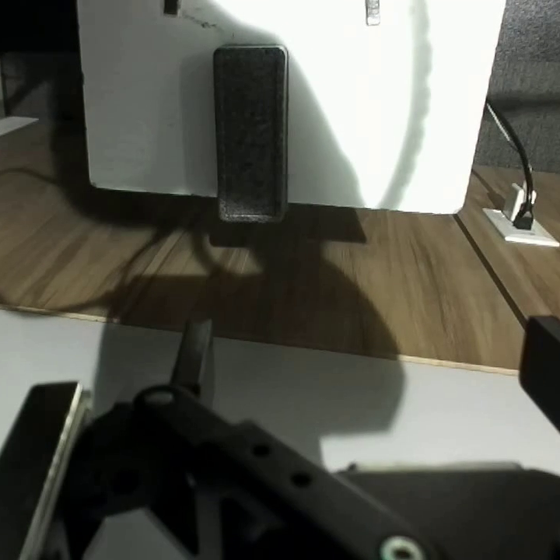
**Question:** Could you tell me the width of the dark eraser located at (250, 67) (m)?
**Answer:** 0.053 m.

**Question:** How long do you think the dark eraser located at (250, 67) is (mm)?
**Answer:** 127 mm.

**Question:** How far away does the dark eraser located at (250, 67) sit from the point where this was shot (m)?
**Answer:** 0.408 m.

